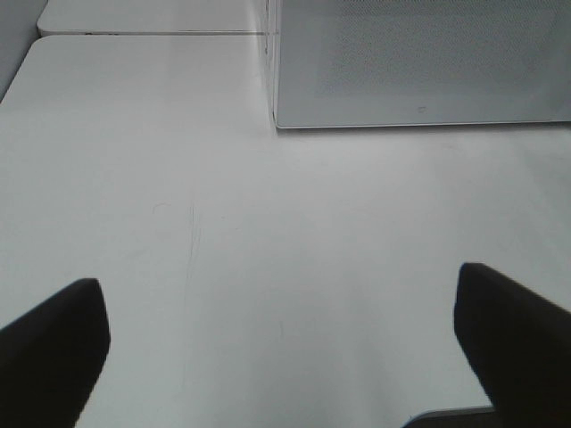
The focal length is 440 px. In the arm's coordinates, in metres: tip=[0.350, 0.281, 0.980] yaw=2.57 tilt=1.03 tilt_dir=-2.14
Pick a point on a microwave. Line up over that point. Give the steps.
Microwave: pixel (351, 62)
Where the gripper would land: below the image
Gap right in the image ≈ 0.076 m
Gap up in the image ≈ 0.345 m
Image right, in the arm's axes = (cos(yaw), sin(yaw)) = (cos(2.57), sin(2.57)) = (-0.841, 0.541)
Image up, in the arm's axes = (-sin(yaw), cos(yaw)) = (-0.541, -0.841)
Move = gap right × image right + gap up × image up = 0.076 × (-0.841, 0.541) + 0.345 × (-0.541, -0.841) = (-0.251, -0.249) m
New position = tip + move = (0.350, 0.281) + (-0.251, -0.249) = (0.099, 0.032) m
Distance to move = √((-0.251)² + (-0.249)²) = 0.354 m
Lined up before the move (within 0.02 m)? 0.354 ≥ 0.02, so no
